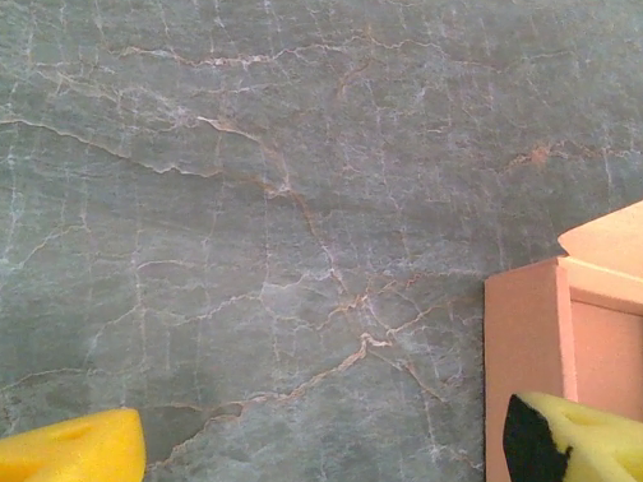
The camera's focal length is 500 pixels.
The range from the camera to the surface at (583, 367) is 25 centimeters.
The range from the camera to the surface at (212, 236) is 17 centimeters.
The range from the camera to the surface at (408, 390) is 20 centimeters.
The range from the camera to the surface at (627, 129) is 32 centimeters.
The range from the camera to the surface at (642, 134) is 33 centimeters.
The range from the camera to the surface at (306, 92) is 20 centimeters.
